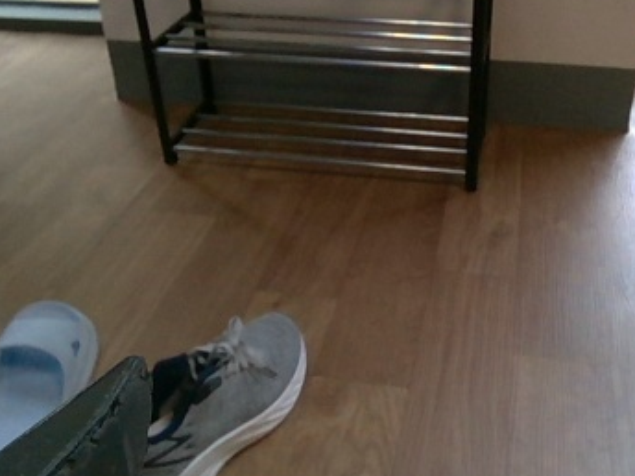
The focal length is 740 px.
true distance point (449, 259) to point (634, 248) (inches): 10
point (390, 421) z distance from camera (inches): 29
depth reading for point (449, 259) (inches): 38
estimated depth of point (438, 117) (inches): 51
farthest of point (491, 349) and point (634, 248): point (634, 248)
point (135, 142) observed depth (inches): 51
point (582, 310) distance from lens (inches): 34
